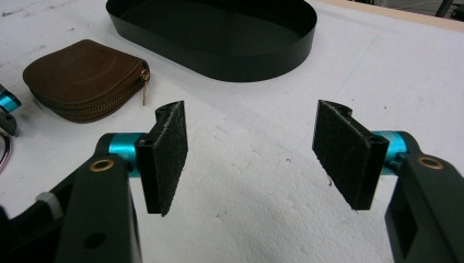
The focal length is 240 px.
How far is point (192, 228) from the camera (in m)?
0.15
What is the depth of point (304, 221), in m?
0.14
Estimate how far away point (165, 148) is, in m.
0.08
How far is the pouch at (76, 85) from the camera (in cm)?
20.9
